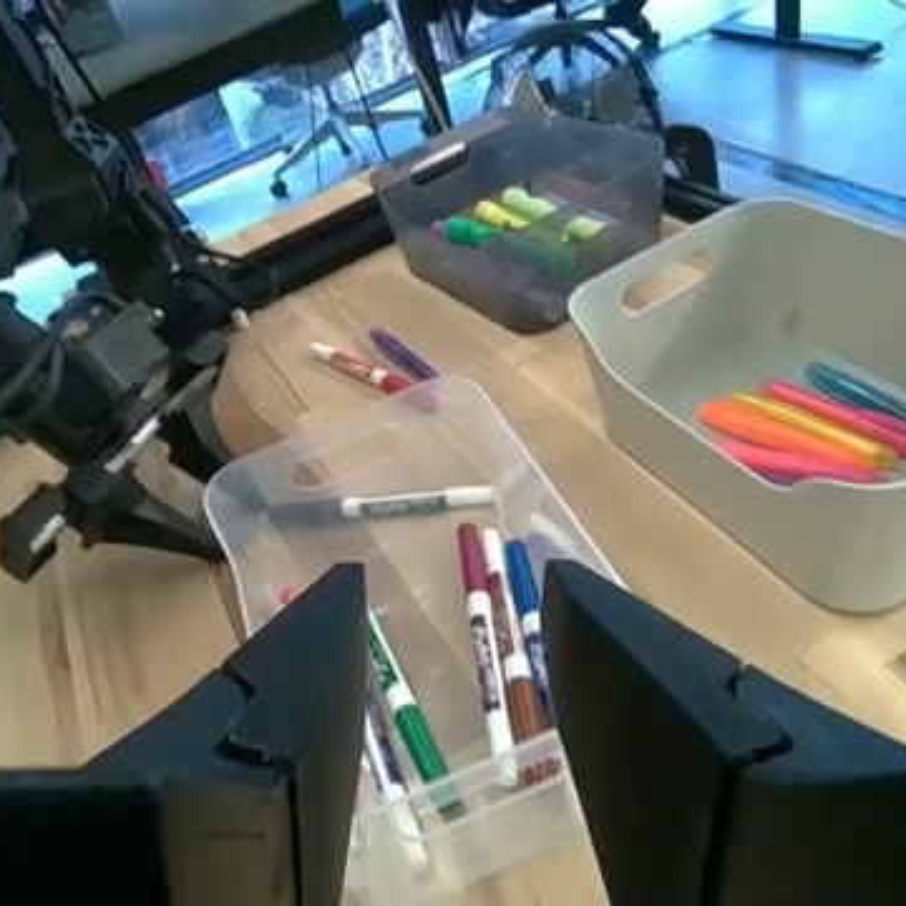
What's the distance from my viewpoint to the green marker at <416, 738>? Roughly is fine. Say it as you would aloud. Thirty-three centimetres.
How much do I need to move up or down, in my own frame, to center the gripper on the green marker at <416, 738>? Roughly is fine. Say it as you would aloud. Seventeen centimetres down.
